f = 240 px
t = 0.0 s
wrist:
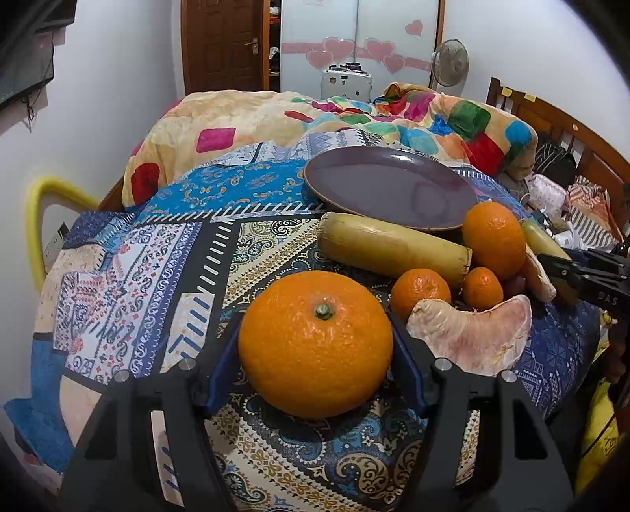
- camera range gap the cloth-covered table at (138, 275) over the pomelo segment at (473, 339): 6 centimetres.
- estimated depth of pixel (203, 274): 17 centimetres.
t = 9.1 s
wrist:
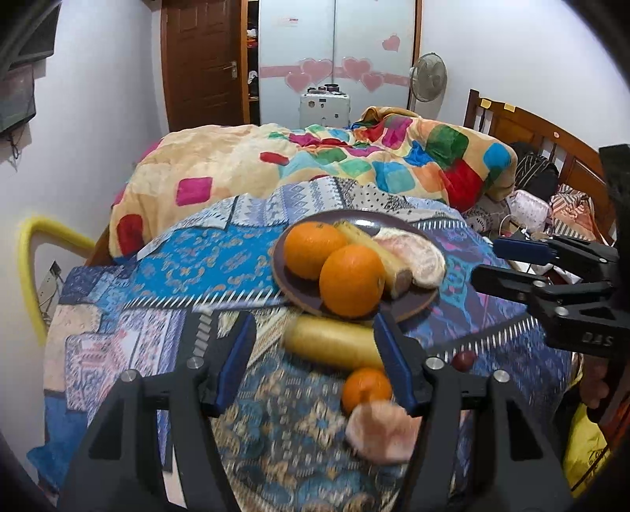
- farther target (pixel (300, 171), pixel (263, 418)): Pixel (300, 171).
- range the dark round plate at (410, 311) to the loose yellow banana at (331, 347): 8 centimetres.
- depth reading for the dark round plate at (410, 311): 21 centimetres.
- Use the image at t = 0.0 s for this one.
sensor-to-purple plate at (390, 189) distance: 25 centimetres.
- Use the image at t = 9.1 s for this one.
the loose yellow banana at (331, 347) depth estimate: 17 centimetres.
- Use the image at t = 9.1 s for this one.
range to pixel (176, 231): 40 centimetres.
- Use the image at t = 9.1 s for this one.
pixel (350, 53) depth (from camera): 150 centimetres.
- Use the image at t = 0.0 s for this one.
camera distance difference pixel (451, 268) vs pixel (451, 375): 7 centimetres.
